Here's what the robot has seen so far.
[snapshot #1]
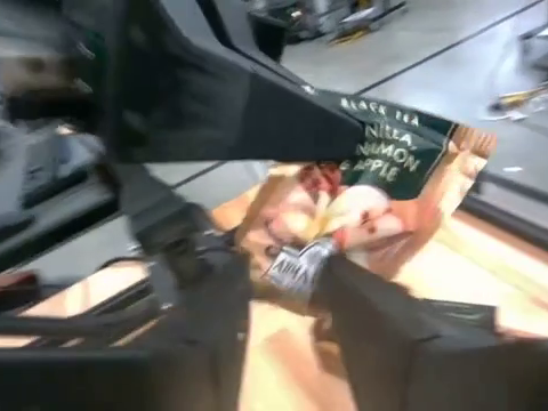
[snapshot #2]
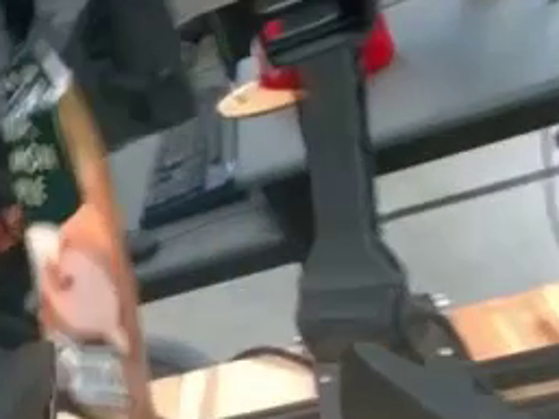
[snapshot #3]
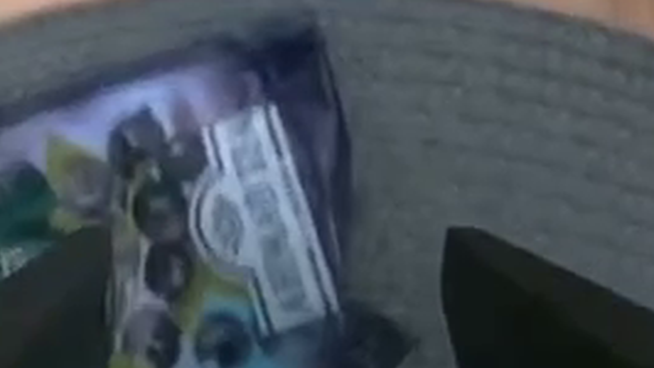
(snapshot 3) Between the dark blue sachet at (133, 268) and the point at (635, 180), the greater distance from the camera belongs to the point at (635, 180).
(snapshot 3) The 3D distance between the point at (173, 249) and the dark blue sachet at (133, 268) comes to 6 mm.
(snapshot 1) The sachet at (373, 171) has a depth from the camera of 117 mm.
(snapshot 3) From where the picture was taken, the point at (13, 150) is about 123 mm away.
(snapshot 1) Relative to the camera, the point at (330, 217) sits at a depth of 116 mm.
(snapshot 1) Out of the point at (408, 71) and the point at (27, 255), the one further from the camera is the point at (408, 71).
